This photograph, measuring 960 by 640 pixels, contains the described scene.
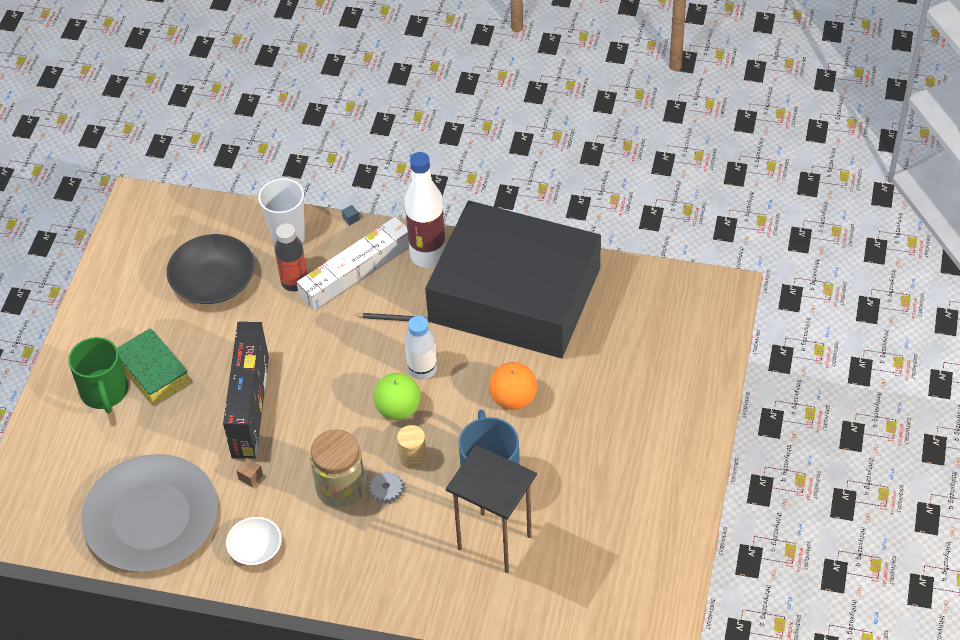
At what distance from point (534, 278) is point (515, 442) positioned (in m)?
0.299

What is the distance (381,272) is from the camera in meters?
3.112

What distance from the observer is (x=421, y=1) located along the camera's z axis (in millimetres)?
4457

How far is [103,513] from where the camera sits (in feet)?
9.321

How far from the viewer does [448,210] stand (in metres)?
4.068

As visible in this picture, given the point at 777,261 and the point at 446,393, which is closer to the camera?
the point at 446,393

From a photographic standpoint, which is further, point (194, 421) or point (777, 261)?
point (777, 261)

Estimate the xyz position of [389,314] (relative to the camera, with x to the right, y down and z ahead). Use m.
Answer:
(-0.144, -0.009, 3.049)

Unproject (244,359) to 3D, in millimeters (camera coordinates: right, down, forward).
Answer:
(-357, 60, 2898)

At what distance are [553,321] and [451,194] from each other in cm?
120.9

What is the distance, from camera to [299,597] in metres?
2.754

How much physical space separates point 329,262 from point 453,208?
102.0 cm

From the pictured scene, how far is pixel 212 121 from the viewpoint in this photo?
13.938ft

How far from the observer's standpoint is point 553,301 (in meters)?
2.952

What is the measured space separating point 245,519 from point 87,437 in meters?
0.305

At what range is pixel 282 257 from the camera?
302.7 cm

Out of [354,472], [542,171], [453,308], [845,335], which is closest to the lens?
[354,472]
